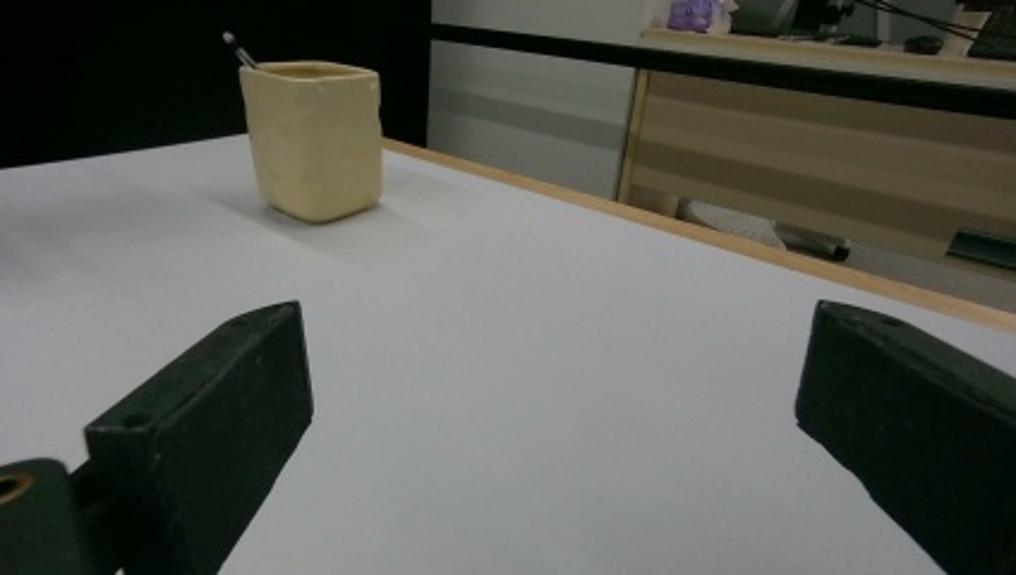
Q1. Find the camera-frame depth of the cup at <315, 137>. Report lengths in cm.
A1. 37.2 centimeters

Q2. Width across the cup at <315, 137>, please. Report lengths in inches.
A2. 3.7 inches

